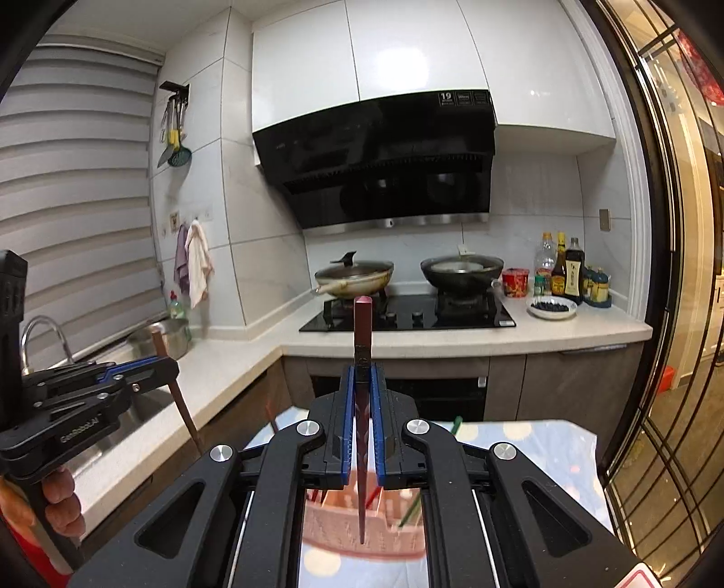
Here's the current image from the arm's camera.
Question: does point (x=269, y=347) exceed 200 centimeters in distance from the camera
Answer yes or no.
Answer: no

Question: does point (x=324, y=312) exceed 52 centimeters in distance from the camera
Answer yes or no.
Answer: yes

Question: Work out how far point (x=347, y=286) is from the camera's viewpoint. Tell me briefly.
Answer: Approximately 102.5 centimeters.

